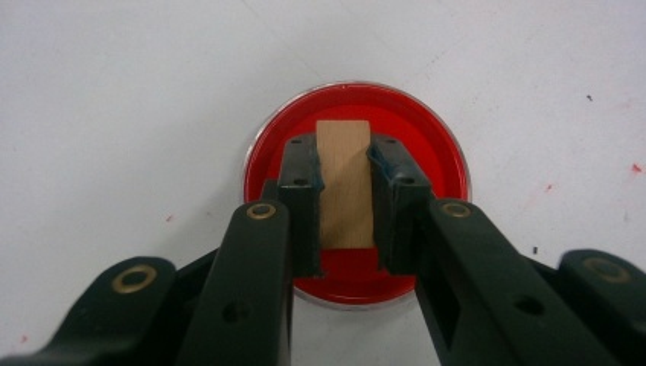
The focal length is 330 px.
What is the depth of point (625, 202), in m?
0.123
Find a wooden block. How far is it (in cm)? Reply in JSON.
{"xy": [342, 134], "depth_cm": 9.8}
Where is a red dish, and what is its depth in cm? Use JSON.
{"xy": [352, 285], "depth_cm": 10.9}
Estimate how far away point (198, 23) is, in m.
0.139
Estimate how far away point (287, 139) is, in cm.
11.9
